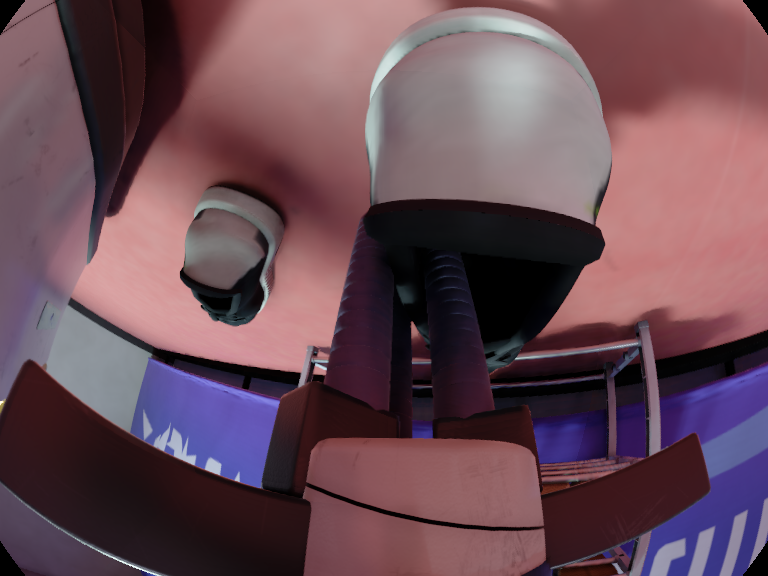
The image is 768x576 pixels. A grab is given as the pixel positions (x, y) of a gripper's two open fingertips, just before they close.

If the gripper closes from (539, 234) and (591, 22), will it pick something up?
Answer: Yes

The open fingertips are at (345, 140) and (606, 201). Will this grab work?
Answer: Yes

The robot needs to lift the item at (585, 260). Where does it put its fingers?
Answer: [[310, 152], [650, 172]]

